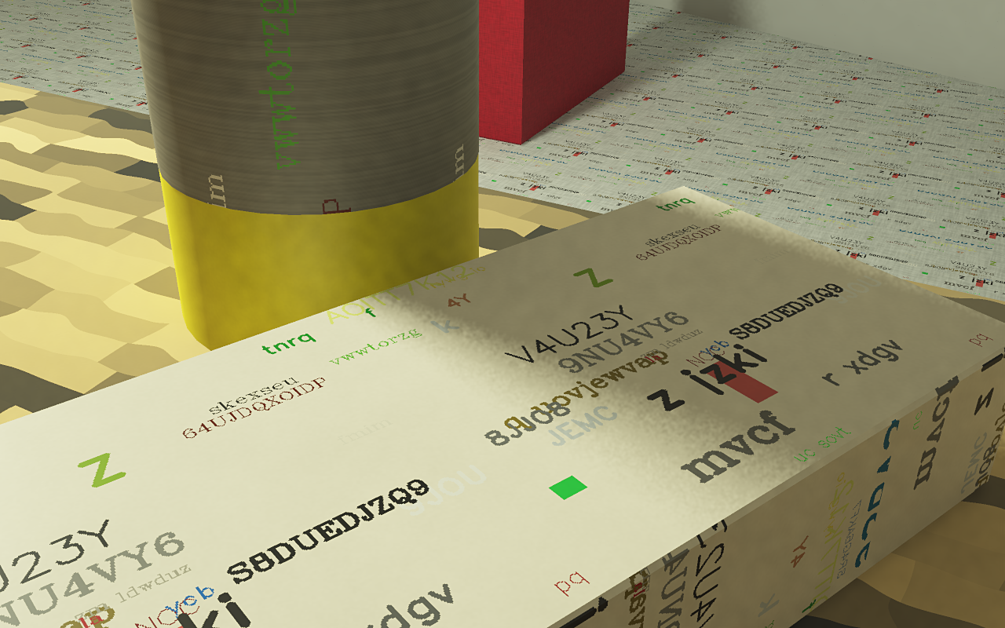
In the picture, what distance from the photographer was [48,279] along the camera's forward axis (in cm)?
28.2

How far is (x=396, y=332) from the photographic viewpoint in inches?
7.54

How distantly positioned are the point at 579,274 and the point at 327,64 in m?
0.065

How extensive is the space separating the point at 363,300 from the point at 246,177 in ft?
0.137

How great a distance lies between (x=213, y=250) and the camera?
0.234 m

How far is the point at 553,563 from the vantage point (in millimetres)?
141

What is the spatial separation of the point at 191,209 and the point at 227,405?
0.249 ft

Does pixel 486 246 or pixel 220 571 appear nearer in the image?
pixel 220 571

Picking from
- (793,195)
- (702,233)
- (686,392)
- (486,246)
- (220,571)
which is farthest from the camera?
(793,195)

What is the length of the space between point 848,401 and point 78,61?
2787mm

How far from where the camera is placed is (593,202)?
1931 millimetres

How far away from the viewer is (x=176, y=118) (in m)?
0.222

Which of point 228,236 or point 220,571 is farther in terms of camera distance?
point 228,236

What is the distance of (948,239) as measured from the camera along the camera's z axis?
181.5cm

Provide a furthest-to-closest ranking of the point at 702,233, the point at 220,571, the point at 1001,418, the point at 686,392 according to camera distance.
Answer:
the point at 702,233 > the point at 1001,418 > the point at 686,392 > the point at 220,571

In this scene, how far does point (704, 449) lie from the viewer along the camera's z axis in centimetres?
16.2

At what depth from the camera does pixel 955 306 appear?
202 millimetres

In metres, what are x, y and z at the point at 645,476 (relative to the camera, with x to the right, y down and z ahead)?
(0.021, 0.024, 0.156)

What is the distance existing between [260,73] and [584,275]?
7.5cm

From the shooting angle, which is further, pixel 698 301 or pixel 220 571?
pixel 698 301

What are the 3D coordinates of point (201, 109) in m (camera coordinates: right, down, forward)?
(-0.062, -0.042, 0.217)

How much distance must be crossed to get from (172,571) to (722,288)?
0.117 m

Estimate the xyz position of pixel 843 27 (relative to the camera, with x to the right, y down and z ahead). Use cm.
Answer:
(89.1, -74.9, 276.7)
